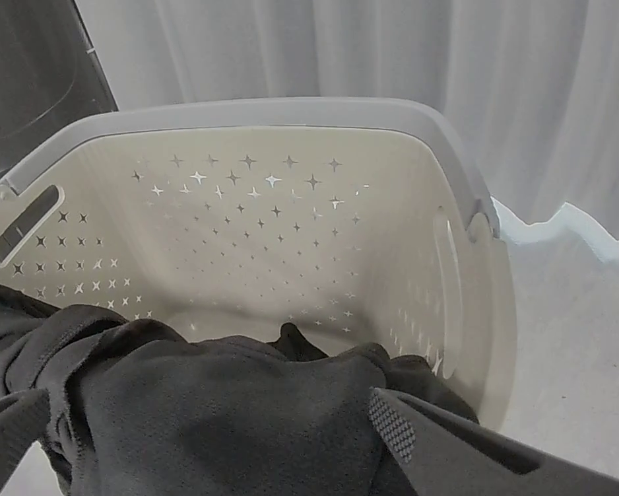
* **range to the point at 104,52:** 53.6 cm
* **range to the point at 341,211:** 33.4 cm
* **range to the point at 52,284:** 30.3 cm
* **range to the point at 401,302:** 33.3 cm
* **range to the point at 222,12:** 49.0 cm
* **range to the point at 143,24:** 53.5 cm
